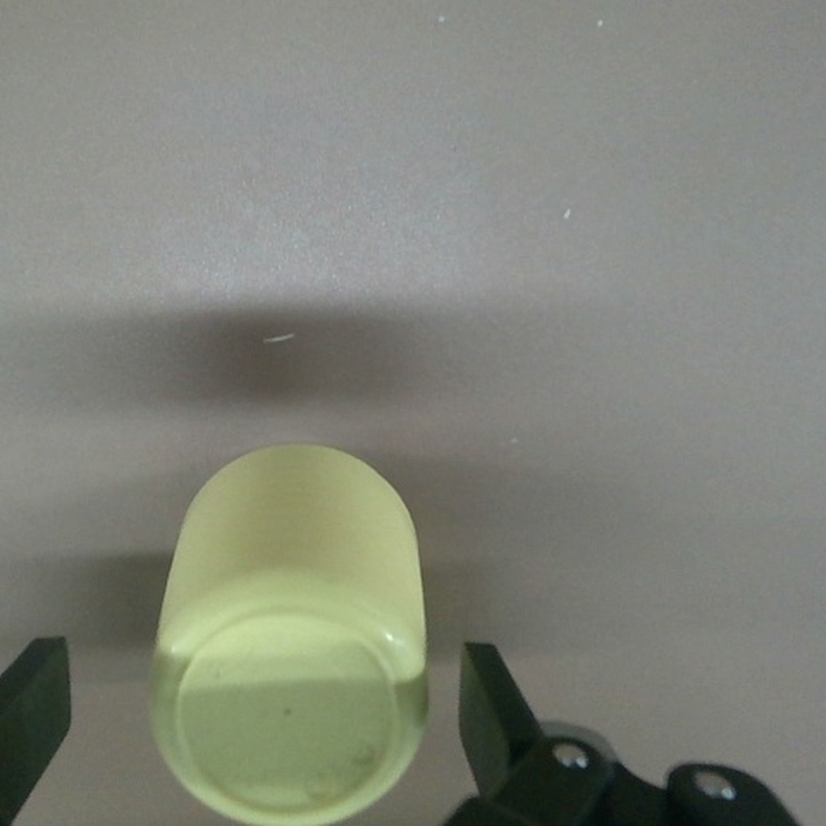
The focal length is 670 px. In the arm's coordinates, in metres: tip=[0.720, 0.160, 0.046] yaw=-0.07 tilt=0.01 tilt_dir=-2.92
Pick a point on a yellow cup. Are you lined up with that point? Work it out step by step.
Yellow cup: pixel (289, 663)
Going straight down, the gripper lands at: (271, 658)
Offset right in the picture: about 0.006 m
Offset up in the picture: about 0.016 m
Picture right, in the arm's axes = (cos(yaw), sin(yaw)) = (cos(-0.07), sin(-0.07)) = (0.998, -0.070)
Picture up, in the arm's axes = (-sin(yaw), cos(yaw)) = (0.070, 0.998)
Move = offset right * picture right + offset up * picture up = 0.006 * (0.998, -0.070) + 0.016 * (0.070, 0.998) = (0.007, 0.016) m
New position = tip + move = (0.720, 0.160) + (0.007, 0.016) = (0.727, 0.176) m
Length of the move = sqrt(0.007^2 + 0.016^2) = 0.017 m
Lined up (within 0.02 m)? 0.017 < 0.02, so yes
